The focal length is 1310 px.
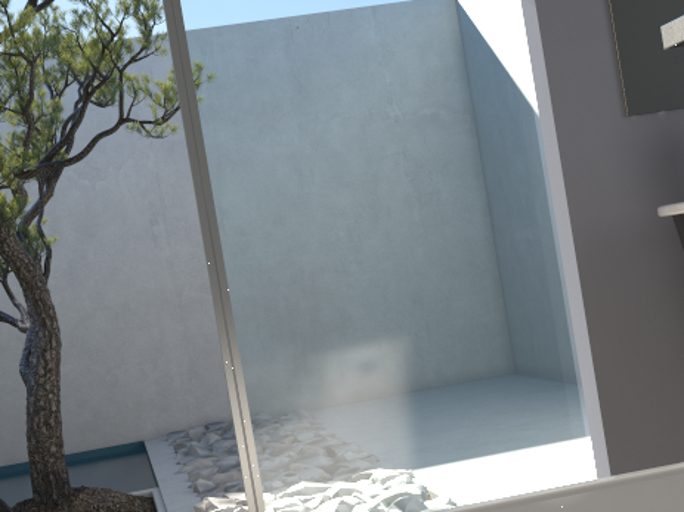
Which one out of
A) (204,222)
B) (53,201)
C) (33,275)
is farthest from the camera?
(53,201)

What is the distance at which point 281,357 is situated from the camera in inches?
128

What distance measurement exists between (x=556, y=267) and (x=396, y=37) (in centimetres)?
72

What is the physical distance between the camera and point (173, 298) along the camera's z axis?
9.02 metres

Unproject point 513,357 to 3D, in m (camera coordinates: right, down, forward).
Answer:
(0.44, 0.26, 3.35)

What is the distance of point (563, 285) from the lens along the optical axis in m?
3.38

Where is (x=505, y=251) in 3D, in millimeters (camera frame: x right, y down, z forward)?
(419, -10, 3357)

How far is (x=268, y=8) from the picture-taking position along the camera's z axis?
3.27 meters

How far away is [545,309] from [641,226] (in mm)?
318

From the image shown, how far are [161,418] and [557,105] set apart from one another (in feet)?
20.2

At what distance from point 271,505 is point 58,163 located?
2595mm

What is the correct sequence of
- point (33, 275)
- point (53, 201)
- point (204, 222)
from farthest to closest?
1. point (53, 201)
2. point (33, 275)
3. point (204, 222)

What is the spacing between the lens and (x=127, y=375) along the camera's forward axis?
894 centimetres

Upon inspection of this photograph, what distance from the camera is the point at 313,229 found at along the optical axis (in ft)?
10.7

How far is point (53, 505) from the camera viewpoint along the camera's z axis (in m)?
5.91

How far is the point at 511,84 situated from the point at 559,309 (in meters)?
0.59

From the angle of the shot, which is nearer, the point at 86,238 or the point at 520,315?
the point at 520,315

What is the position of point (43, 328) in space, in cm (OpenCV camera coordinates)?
(-138, 34, 600)

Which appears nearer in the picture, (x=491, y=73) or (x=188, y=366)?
(x=491, y=73)

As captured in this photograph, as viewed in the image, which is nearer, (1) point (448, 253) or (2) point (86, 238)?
(1) point (448, 253)

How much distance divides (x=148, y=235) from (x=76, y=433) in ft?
4.74

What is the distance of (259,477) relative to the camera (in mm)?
3207

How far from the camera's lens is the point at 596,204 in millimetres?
3285
